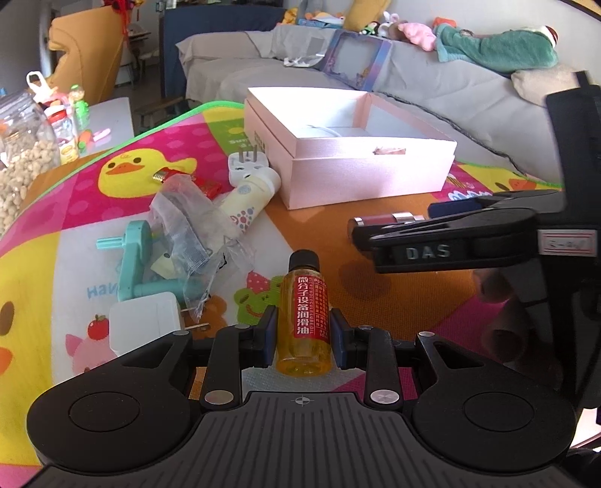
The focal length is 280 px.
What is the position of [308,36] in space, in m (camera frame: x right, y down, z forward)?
(0.046, -1.295, 1.362)

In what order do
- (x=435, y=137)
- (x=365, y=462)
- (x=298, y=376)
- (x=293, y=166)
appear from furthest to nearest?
(x=435, y=137)
(x=293, y=166)
(x=298, y=376)
(x=365, y=462)

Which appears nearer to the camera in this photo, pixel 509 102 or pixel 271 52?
pixel 509 102

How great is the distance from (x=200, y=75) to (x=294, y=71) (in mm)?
594

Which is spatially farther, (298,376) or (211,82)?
(211,82)

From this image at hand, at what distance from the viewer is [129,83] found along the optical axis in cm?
272.9

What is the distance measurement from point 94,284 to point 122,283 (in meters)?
0.039

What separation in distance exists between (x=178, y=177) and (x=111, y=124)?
0.826m

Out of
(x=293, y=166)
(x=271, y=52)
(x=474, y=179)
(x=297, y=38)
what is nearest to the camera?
(x=293, y=166)

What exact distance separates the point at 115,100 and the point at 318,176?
1302 millimetres

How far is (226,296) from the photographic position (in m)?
0.176

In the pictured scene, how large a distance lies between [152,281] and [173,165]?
0.173m

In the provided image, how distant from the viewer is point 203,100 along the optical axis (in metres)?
1.339

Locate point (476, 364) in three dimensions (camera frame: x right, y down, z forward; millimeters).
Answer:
(53, 35, 67)

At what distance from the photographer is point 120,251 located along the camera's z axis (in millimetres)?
181

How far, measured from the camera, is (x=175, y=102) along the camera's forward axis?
1.521 metres

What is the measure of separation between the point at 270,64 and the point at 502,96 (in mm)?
1106

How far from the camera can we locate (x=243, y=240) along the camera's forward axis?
0.215 m

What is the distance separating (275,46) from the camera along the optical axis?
1.618 meters

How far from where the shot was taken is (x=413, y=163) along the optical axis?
10.32 inches

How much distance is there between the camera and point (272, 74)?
1083 mm

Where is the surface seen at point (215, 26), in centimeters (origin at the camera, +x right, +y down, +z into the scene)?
(-63.1, -163.6, 152.3)
